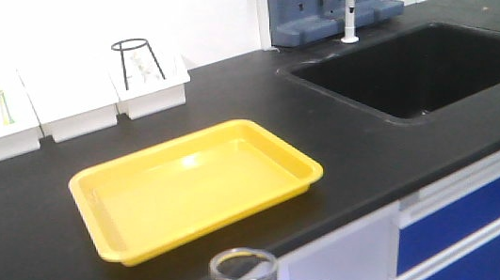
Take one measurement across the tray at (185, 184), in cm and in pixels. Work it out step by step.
Physical size ≈ 32.9 cm
Endpoints: (87, 227), (284, 142)
Size in pixels = √((284 − 87)² + (227 − 142)²) = 215 px
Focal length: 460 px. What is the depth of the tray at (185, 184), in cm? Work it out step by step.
Depth = focal length × physical size ÷ size in pixels = 460 × 32.9 ÷ 215 = 70.4 cm
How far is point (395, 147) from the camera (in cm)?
76.0
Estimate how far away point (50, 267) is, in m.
0.614
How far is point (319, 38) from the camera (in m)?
1.248
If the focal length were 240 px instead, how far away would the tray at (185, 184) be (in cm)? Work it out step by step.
Depth = focal length × physical size ÷ size in pixels = 240 × 32.9 ÷ 215 = 36.7 cm
